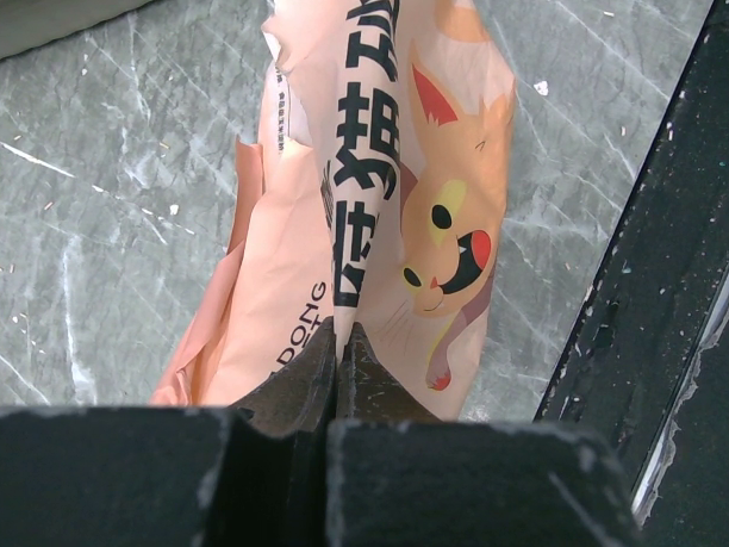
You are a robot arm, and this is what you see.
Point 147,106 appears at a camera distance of 311 millimeters.
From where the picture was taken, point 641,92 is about 279 millimeters away.
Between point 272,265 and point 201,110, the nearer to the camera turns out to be point 272,265.
